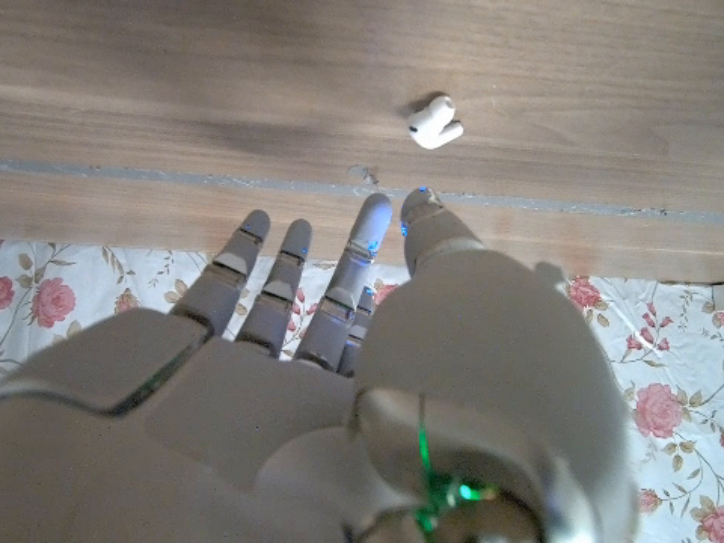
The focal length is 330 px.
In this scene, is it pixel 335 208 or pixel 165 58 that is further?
pixel 335 208

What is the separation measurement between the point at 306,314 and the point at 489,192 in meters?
0.334

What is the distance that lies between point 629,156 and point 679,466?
1.976 ft

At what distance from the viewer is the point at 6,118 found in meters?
0.173

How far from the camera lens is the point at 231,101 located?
16.1 centimetres

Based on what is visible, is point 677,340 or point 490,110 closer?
point 490,110

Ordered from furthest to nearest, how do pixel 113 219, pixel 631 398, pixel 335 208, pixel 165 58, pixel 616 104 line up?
pixel 631 398, pixel 113 219, pixel 335 208, pixel 616 104, pixel 165 58

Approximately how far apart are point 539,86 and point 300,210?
7.89 inches

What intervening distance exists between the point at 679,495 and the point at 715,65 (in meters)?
0.672

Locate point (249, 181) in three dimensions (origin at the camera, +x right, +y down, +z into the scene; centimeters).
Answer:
(-8.5, -6.2, 24.8)

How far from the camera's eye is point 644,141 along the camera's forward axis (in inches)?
7.61

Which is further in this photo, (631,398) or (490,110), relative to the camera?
(631,398)

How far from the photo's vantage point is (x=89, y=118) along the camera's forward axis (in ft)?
0.569

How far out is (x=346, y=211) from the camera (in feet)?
1.000

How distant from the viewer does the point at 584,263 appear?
1.625 feet

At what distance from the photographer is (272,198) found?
279 mm

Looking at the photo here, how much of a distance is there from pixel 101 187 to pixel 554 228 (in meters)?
0.408

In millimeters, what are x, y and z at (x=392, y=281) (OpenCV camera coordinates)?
(47, 15, 538)

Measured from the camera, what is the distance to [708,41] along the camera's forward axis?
133 mm

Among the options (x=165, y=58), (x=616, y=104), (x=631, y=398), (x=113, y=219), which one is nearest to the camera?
(x=165, y=58)

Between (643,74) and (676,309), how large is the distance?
0.632m

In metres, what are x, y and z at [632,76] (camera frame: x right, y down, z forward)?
(0.110, -0.074, 0.149)

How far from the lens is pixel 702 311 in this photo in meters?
0.613
